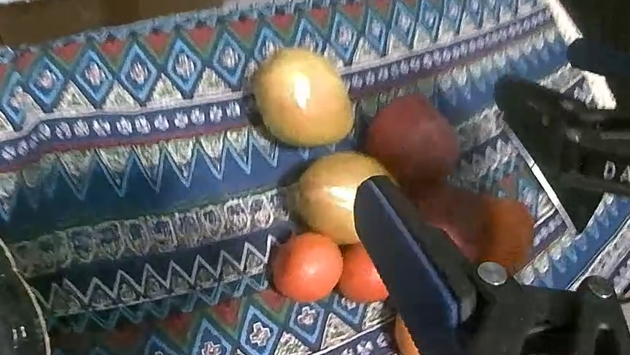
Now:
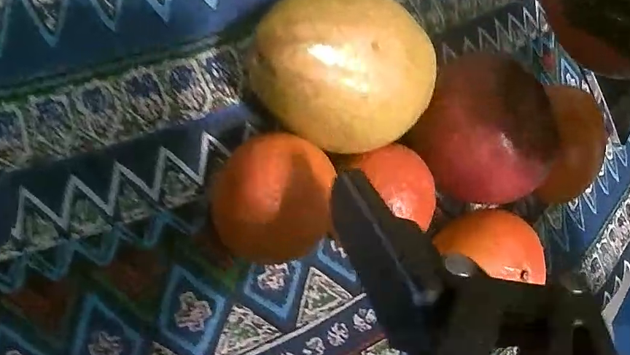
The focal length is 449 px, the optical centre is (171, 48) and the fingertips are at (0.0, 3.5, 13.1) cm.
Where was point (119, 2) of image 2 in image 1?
[222, 163]
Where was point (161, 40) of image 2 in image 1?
[246, 184]
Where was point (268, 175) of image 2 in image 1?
[305, 253]
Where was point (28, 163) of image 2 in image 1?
[175, 248]
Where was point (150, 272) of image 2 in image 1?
[237, 310]
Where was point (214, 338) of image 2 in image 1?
[271, 351]
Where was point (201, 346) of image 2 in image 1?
out of view
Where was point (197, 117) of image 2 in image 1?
[265, 226]
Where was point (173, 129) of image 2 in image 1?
[251, 233]
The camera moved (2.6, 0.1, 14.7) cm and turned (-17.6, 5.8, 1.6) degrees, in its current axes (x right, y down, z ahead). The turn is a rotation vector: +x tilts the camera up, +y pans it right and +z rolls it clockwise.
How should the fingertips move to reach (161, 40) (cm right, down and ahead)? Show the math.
Match in image 1: (246, 184)
Lens distortion: too large to triangulate
Estimated depth ~ 18.1 cm
Right of the camera = (x - centre x) * depth / focal length = (161 - 171) * 18.1 / 449 = -0.4 cm
Down from the camera = (y - centre y) * depth / focal length = (40 - 48) * 18.1 / 449 = -0.3 cm
Offset = (right, down, depth) - fingertips = (-0.4, -0.3, 18.1) - (0.0, 3.5, 13.1) = (-0.4, -3.8, 5.0) cm
Would closing now pinch that exact spot? no
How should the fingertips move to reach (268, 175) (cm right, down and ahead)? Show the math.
Match in image 1: (305, 253)
Lens distortion: too large to triangulate
Estimated depth ~ 13.8 cm
Right of the camera ~ 3.1 cm
Down from the camera ~ 4.1 cm
Offset = (right, down, depth) - fingertips = (3.1, 4.1, 13.8) - (0.0, 3.5, 13.1) = (3.1, 0.6, 0.7) cm
Would closing now pinch that exact spot? maybe
